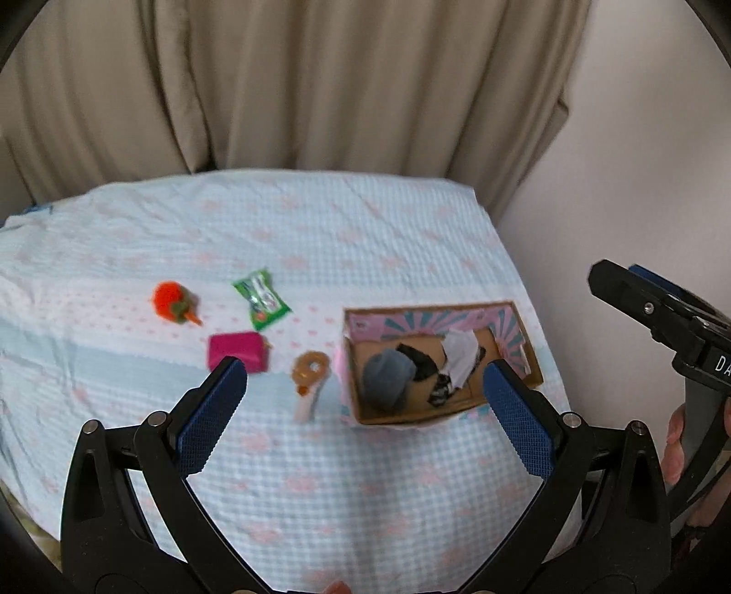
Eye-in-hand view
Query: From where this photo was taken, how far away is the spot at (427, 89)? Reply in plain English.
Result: Roughly 0.618 meters.
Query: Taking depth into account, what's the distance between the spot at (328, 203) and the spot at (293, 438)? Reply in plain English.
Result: Roughly 0.534 meters.
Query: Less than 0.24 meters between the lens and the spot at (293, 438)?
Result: no
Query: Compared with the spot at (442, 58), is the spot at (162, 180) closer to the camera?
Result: no
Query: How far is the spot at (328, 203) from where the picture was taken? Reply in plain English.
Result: Roughly 0.680 meters from the viewpoint.
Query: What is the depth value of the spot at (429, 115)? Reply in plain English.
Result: 0.690 meters, roughly.
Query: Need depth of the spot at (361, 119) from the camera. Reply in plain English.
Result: Depth: 0.665 meters.
